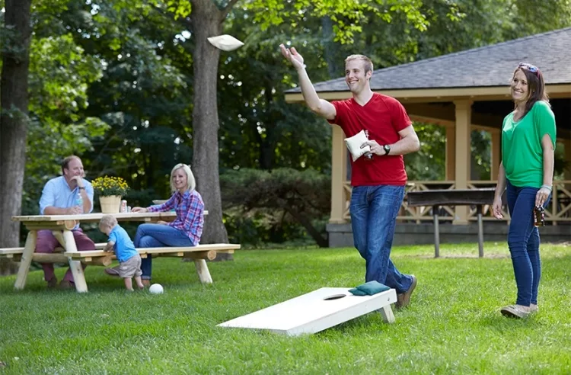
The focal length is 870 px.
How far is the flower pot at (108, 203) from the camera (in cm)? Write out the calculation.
Edge pixels: (99, 200), (121, 200)
Real size ≈ 24.8 cm
Apparent size = 121 - 99 = 22 px
Depth = focal length * real size / apparent size = 870 * 24.8 / 22 = 980.7 cm
